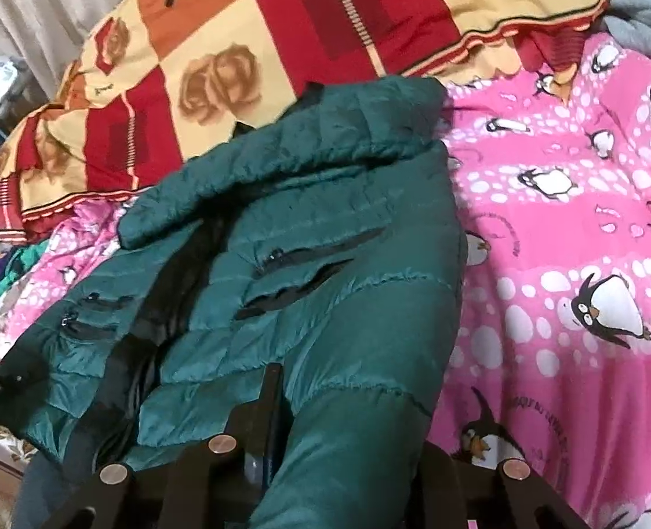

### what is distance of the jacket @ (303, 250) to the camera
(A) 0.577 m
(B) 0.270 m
(B) 0.270 m

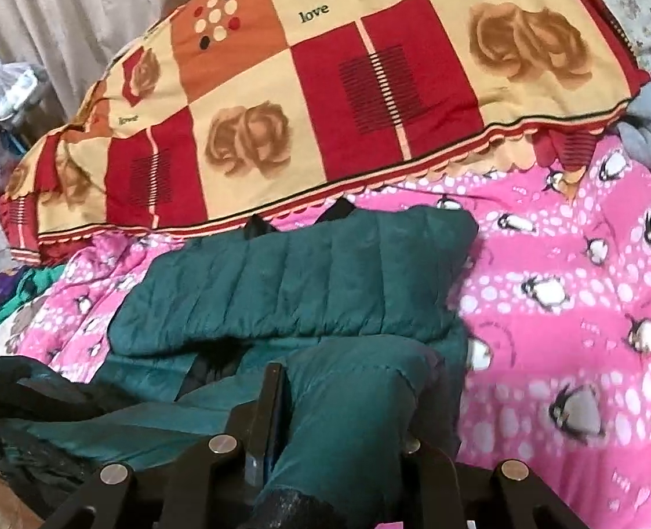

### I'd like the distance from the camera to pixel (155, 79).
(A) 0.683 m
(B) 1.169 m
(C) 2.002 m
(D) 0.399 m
(A) 0.683 m

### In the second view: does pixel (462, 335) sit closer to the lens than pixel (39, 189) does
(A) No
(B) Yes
(B) Yes

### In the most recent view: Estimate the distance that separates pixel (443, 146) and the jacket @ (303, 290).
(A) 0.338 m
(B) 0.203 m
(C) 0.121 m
(A) 0.338 m

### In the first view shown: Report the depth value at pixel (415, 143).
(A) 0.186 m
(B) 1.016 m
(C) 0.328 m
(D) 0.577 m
(C) 0.328 m

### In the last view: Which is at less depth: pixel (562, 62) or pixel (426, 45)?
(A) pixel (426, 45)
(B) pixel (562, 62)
(B) pixel (562, 62)

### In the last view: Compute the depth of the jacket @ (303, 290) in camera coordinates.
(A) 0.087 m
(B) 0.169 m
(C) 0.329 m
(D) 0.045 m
(C) 0.329 m

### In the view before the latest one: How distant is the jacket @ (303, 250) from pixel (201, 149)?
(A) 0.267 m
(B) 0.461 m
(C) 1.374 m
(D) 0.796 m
(B) 0.461 m

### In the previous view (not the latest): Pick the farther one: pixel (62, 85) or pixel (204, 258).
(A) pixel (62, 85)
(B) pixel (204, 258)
(A) pixel (62, 85)

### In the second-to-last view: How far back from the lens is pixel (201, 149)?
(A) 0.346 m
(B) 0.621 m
(B) 0.621 m

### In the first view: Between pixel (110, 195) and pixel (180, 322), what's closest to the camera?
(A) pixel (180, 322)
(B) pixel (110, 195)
(A) pixel (180, 322)

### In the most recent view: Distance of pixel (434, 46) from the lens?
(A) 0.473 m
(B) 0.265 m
(A) 0.473 m

